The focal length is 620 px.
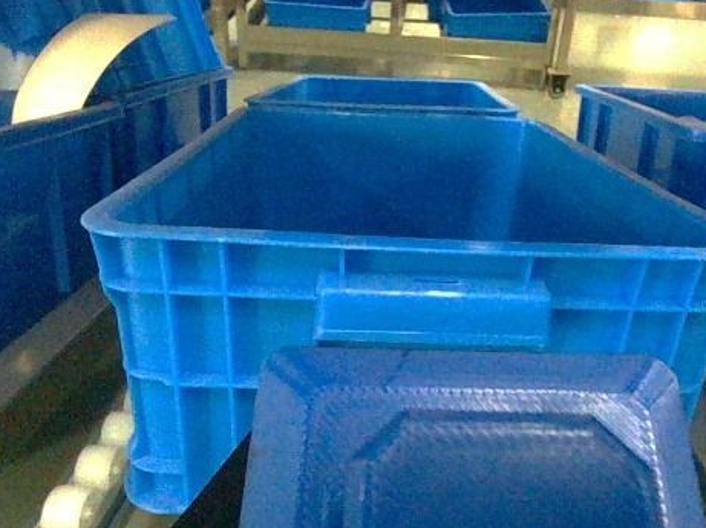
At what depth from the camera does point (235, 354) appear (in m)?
0.294

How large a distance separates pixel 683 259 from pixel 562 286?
0.054 meters

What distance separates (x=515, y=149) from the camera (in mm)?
658

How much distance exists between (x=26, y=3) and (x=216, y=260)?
569 mm

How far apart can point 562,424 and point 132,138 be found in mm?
717

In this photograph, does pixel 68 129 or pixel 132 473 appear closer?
pixel 132 473

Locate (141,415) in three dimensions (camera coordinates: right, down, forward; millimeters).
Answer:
(-106, 77, 317)

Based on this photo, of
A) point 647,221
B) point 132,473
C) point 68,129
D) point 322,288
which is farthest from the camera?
point 68,129

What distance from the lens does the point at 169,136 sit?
83.9 cm

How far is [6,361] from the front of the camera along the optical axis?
443 millimetres

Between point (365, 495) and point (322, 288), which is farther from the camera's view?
point (322, 288)

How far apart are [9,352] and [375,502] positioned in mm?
466

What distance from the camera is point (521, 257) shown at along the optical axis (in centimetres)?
26.8

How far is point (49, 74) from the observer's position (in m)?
0.624

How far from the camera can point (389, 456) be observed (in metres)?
0.063

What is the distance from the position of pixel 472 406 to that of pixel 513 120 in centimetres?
63.4

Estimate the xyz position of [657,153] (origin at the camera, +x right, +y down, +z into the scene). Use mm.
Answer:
(365, -133, 724)

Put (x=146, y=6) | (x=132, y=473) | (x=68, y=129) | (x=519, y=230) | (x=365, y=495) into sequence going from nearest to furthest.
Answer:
(x=365, y=495)
(x=132, y=473)
(x=68, y=129)
(x=519, y=230)
(x=146, y=6)

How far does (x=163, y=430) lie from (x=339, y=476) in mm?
277

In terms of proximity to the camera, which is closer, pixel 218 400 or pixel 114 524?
pixel 218 400

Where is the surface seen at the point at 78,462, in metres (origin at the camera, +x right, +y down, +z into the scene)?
(-0.165, 0.121, 0.381)

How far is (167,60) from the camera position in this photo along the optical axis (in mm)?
838

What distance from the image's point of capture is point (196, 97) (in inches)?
37.25
